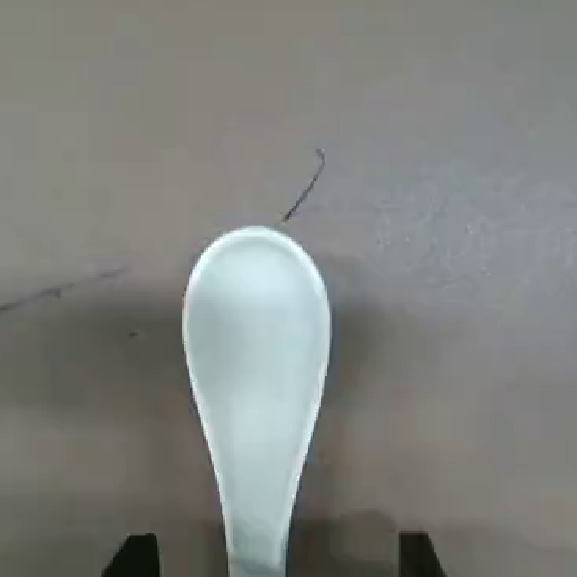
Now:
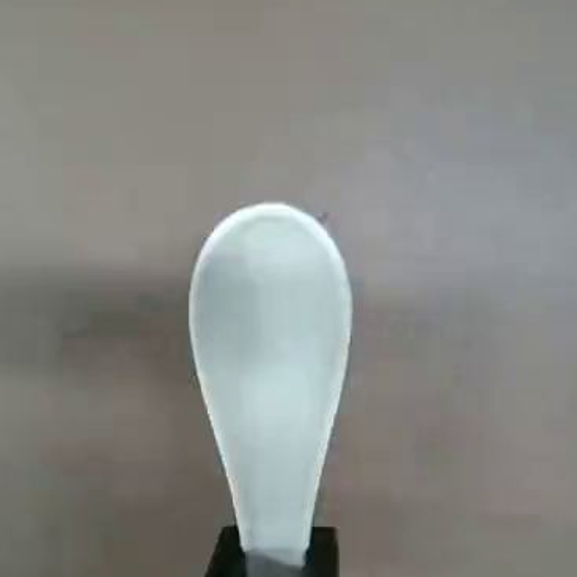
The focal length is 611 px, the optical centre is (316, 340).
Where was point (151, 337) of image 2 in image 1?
[98, 312]
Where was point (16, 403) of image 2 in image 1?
out of view
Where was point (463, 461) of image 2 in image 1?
[496, 470]
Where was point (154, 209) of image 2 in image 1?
[103, 149]
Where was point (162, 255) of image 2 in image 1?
[112, 207]
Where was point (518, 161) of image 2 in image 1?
[562, 86]
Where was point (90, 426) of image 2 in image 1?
[19, 428]
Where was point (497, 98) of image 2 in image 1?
[535, 7]
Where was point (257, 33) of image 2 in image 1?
out of view
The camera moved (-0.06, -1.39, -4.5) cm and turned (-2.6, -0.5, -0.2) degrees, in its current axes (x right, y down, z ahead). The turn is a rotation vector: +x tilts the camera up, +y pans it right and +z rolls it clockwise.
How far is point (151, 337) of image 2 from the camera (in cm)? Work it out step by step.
Match in image 1: (98, 312)
Lens distortion: small
Without the rotation = (98, 312) rotated by (2.6, 0.5, 0.2) degrees = (103, 284)
Shift in y = 284 - 337 = -53 px
Pixels from centre = 284 - 340 = -56 px
Depth = (focal length * move down - pixels from centre * move ahead) / shift = (611 * (-1.39) - (-56) * (-4.5)) / (-53) = (-849.29 - 252) / (-53) = -1101.29 / (-53) = 20.8 cm
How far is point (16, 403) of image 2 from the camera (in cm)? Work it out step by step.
Match in image 1: out of view, so can't triangulate
Depth ≈ 21.1 cm
